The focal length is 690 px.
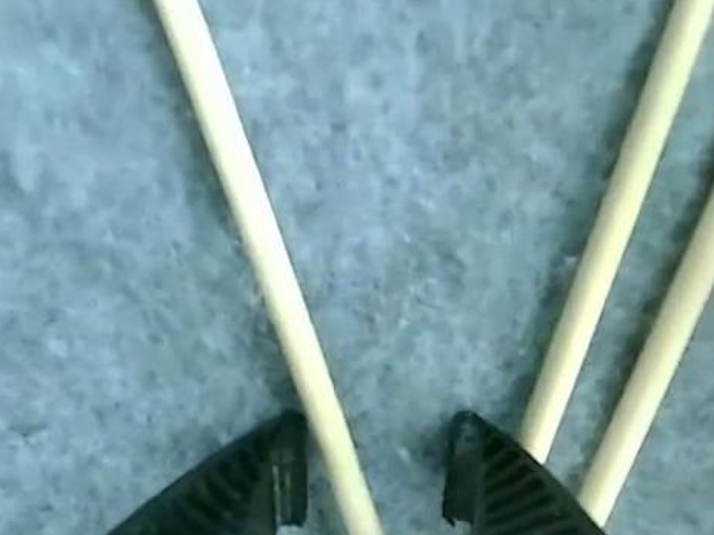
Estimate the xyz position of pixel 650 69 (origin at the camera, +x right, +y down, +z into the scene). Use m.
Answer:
(0.045, -0.030, 0.108)

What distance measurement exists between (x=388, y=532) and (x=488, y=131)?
71mm

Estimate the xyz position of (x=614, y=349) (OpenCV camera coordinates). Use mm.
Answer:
(44, 14, 118)

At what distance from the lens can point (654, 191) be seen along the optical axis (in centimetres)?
11.3

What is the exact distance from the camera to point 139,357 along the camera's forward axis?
0.112 m

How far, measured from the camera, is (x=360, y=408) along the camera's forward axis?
11.7 centimetres

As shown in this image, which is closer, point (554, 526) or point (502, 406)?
point (554, 526)

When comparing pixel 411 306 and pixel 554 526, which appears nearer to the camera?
pixel 554 526

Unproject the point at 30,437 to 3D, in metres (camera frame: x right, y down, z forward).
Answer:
(-0.054, 0.028, 0.114)

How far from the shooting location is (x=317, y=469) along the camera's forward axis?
119 mm

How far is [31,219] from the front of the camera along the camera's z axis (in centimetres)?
10.7

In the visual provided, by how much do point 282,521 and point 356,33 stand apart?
0.077 m

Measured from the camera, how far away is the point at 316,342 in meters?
0.112

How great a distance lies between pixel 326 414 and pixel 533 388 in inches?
1.41

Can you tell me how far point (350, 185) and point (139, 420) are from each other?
0.052 m

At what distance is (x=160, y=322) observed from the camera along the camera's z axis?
4.38 inches

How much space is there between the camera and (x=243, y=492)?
9.9 centimetres

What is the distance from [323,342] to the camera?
114mm

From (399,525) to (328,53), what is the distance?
0.081 meters

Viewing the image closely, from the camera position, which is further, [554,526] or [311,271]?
[311,271]

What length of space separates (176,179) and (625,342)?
0.258 ft
